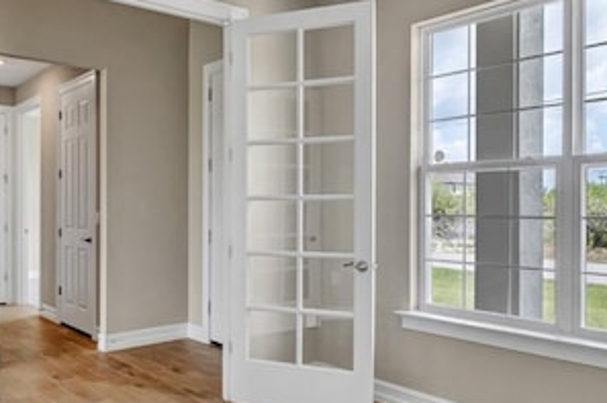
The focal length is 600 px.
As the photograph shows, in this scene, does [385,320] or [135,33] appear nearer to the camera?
[385,320]

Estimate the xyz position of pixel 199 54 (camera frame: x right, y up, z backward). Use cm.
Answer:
(-91, 127, -517)

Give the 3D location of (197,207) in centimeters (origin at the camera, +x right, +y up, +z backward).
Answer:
(-94, -6, -516)

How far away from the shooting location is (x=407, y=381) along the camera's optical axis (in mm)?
3487

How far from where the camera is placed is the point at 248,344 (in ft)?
11.4

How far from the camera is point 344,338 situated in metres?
3.29

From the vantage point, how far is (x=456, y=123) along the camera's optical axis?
3421mm

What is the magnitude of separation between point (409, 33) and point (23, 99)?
495cm

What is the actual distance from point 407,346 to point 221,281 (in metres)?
1.80

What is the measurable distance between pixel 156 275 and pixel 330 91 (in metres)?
2.44

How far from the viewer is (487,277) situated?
323 cm

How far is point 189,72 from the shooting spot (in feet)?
17.2

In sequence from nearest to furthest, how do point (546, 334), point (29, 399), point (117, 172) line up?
1. point (546, 334)
2. point (29, 399)
3. point (117, 172)

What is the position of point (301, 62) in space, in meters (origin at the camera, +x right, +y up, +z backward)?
(-0.02, 0.79, -3.45)

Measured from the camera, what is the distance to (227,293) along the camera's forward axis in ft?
11.6

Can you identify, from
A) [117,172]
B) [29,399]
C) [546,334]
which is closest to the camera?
[546,334]

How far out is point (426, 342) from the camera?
11.2 ft

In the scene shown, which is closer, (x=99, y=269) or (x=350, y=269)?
(x=350, y=269)

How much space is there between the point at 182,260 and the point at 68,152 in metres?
1.57

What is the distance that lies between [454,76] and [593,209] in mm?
1069

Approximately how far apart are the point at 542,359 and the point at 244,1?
2659 millimetres

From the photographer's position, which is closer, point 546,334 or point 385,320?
point 546,334

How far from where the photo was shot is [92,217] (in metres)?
5.08
